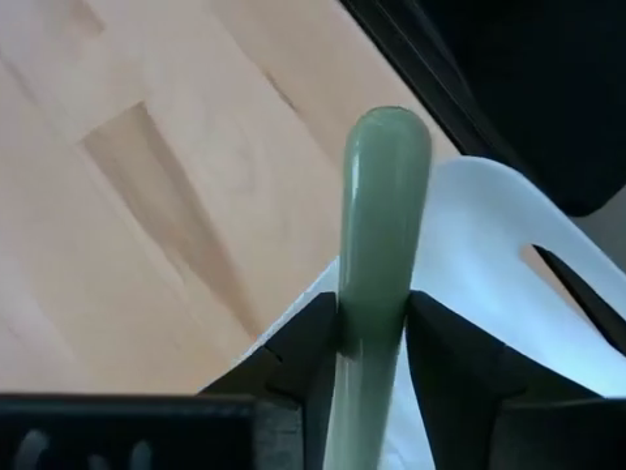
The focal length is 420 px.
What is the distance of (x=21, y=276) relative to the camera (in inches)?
6.74

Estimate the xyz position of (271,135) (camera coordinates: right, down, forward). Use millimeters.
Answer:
(-17, -43, 183)

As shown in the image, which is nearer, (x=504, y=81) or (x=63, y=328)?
(x=63, y=328)

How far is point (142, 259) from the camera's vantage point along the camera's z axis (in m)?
0.174

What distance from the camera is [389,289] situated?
0.090 meters

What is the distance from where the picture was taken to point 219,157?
18.0 cm

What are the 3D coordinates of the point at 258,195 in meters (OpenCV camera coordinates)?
(-0.022, -0.017, 0.179)

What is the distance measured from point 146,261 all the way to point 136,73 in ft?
0.262

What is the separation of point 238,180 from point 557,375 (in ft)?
0.470

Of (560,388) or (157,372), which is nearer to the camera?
(560,388)

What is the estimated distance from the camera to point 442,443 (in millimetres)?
78

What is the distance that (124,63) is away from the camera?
0.602ft

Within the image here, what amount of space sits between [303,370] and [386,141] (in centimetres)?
4.4

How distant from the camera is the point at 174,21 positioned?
187 millimetres

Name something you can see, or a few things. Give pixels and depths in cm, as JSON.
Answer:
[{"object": "pale green utensil handle", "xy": [377, 196], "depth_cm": 8.3}, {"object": "white bin", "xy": [506, 261], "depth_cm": 17.9}]

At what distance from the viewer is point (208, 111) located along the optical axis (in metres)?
0.183

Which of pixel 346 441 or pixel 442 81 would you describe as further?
pixel 442 81

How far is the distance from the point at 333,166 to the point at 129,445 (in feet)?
0.512
